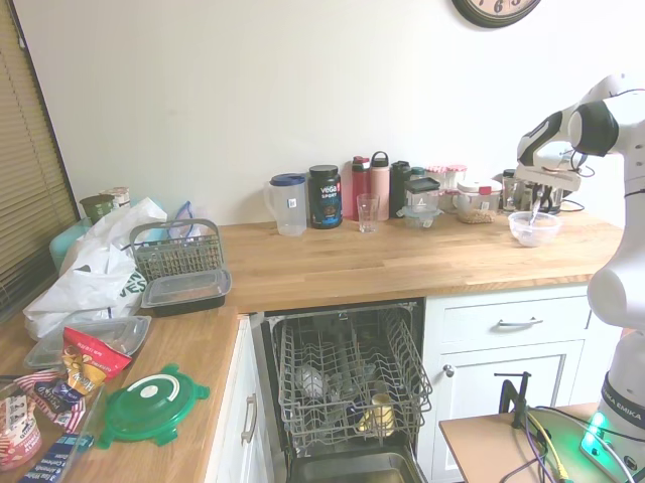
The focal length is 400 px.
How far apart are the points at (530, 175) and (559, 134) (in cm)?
36.2
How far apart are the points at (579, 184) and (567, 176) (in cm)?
4.3
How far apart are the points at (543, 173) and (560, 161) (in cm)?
18.1
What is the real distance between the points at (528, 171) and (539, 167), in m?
0.164
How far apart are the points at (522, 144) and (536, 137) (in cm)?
8.2
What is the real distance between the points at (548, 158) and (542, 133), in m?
0.125
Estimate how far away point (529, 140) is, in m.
1.092
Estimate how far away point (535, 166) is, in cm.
114.2
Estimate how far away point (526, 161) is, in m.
1.130
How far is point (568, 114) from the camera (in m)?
0.935
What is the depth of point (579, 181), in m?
1.230
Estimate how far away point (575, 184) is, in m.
1.247
